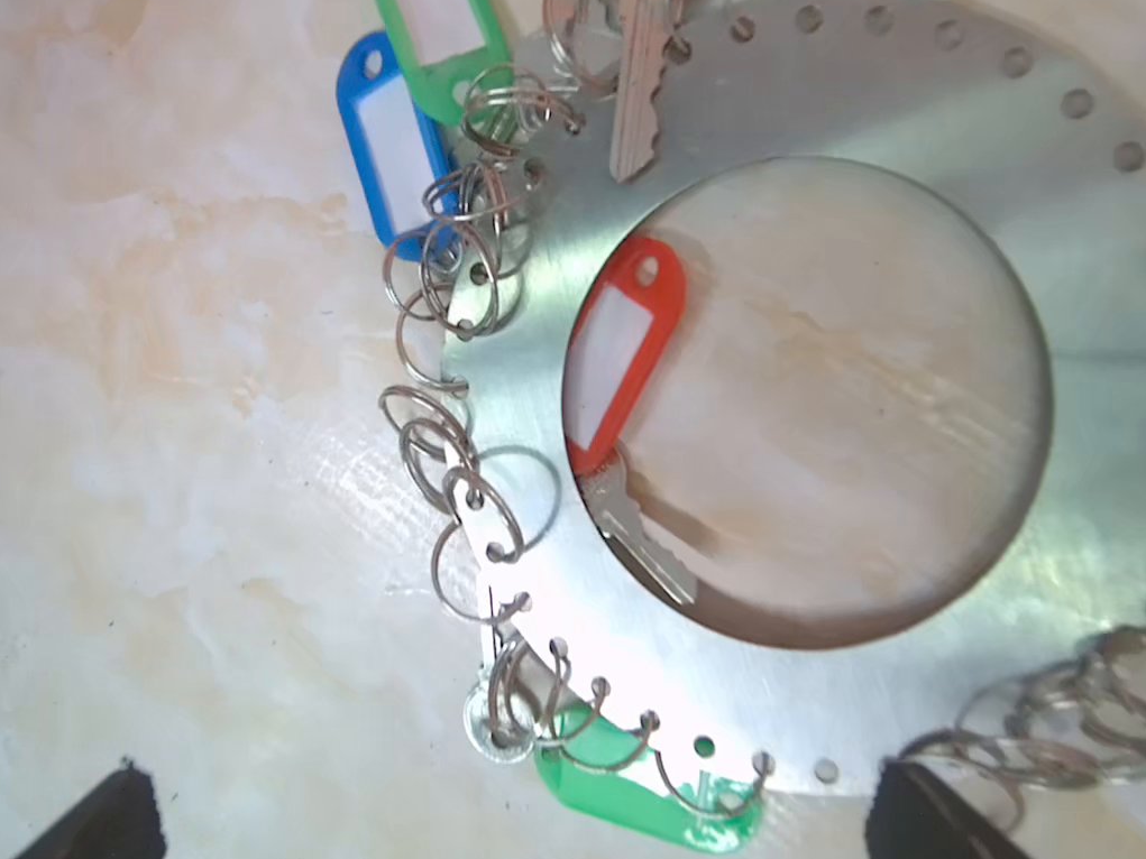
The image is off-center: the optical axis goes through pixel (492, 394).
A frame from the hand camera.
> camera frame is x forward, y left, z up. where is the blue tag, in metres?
0.164, 0.024, 0.045
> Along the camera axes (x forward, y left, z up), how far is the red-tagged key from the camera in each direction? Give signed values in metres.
0.151, -0.025, 0.015
